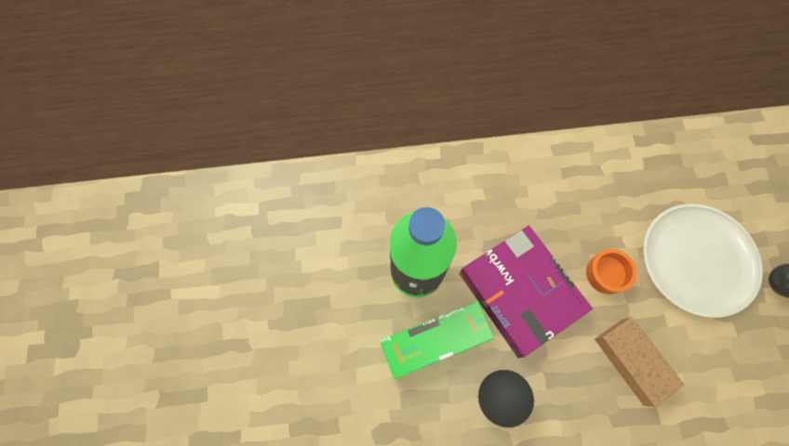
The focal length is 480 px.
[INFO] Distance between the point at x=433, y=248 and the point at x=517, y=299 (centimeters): 16.2
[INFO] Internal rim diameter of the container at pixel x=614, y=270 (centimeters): 4.1
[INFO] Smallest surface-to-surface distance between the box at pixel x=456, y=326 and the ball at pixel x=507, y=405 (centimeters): 3.1
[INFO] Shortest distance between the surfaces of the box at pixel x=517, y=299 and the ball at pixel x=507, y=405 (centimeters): 1.8
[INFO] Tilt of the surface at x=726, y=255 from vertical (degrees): 90
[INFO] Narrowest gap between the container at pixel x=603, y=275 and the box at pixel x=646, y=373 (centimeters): 2.9
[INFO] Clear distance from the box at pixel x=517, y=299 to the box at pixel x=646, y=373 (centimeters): 3.0
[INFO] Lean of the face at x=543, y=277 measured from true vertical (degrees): 90
